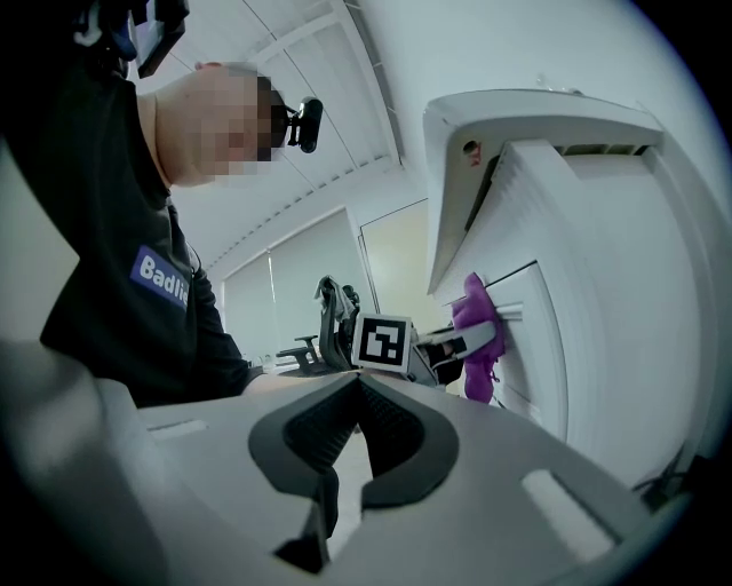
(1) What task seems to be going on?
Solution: Handling a purple cloth, perhaps for wiping
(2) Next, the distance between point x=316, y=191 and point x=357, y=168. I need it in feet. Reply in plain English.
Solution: I'd say 2.5 feet.
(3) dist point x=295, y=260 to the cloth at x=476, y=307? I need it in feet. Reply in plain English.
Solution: Somewhere around 9.7 feet.
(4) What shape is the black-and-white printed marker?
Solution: The marker is square.
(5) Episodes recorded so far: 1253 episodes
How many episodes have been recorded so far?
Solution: So far, 1253 episodes have been recorded.
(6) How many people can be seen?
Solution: One person
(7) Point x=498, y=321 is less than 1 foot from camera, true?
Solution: yes
